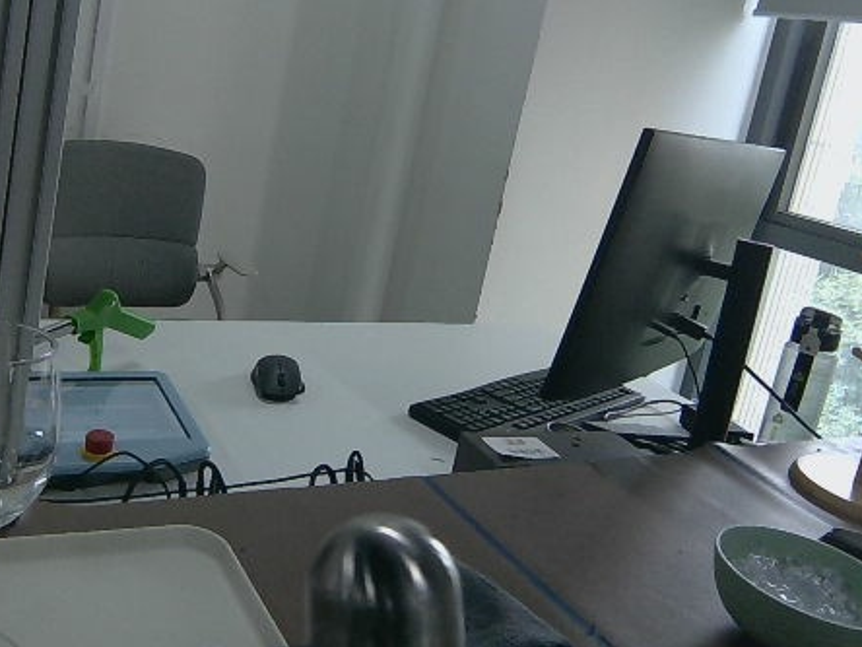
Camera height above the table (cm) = 38.8
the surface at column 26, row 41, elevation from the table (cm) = 33.9
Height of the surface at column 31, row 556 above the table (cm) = 0.0
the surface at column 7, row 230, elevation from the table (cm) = 21.8
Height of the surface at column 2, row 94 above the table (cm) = 30.5
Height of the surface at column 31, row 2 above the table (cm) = 36.3
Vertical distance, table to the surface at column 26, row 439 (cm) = 15.4
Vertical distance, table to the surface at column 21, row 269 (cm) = 19.2
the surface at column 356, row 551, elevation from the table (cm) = 30.5
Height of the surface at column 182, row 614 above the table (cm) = 0.0
